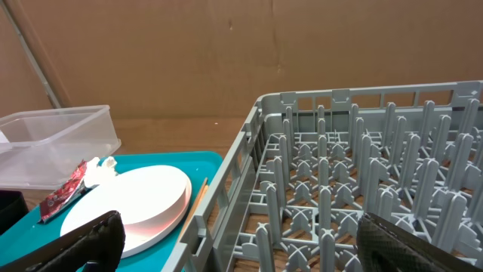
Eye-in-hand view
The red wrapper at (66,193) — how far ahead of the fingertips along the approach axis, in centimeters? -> 26.2
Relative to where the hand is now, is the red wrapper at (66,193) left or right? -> left
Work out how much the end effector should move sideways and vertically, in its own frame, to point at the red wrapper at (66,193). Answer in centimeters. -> left by 29.9 / down by 19.3
